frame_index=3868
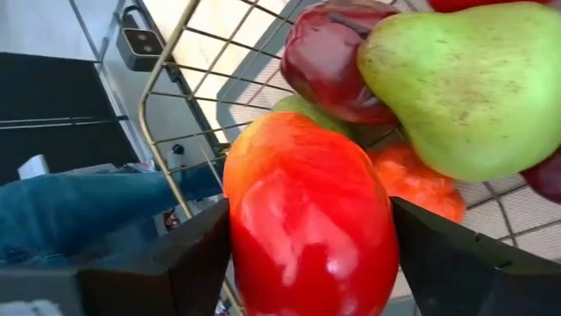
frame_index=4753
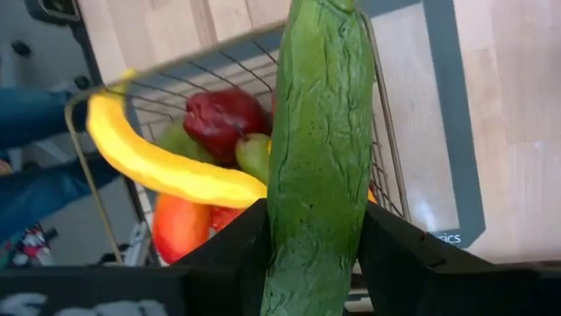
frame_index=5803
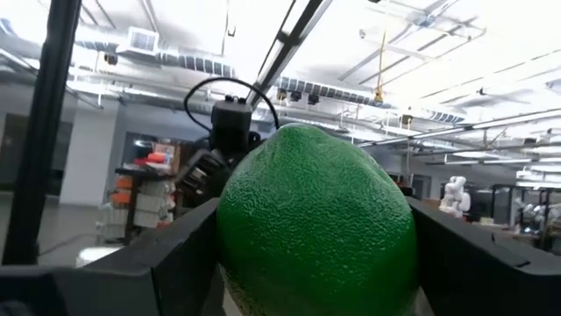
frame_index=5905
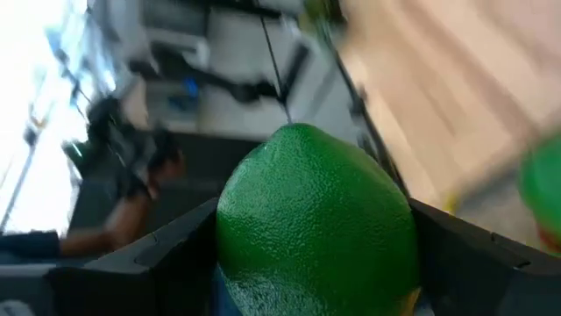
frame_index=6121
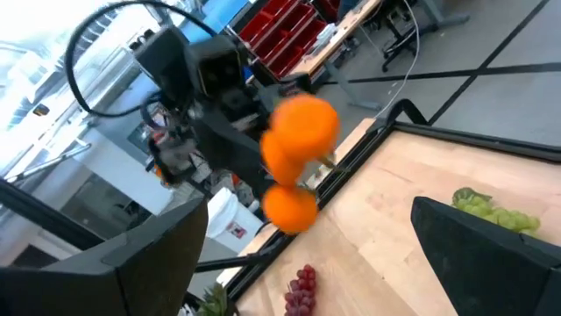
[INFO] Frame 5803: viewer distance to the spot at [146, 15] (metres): 3.41
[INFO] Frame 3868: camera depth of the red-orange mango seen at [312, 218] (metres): 0.07
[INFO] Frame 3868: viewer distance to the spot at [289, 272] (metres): 0.07
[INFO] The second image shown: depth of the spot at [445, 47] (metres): 0.28
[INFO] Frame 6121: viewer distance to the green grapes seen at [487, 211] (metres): 0.38
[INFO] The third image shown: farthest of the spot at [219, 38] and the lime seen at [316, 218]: spot at [219, 38]
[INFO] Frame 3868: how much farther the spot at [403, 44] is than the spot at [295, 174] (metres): 0.04
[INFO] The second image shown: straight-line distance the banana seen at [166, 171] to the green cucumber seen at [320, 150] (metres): 0.19
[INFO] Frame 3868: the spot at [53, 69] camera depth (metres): 1.97
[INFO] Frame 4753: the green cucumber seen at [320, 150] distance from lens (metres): 0.08
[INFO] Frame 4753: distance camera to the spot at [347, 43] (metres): 0.08
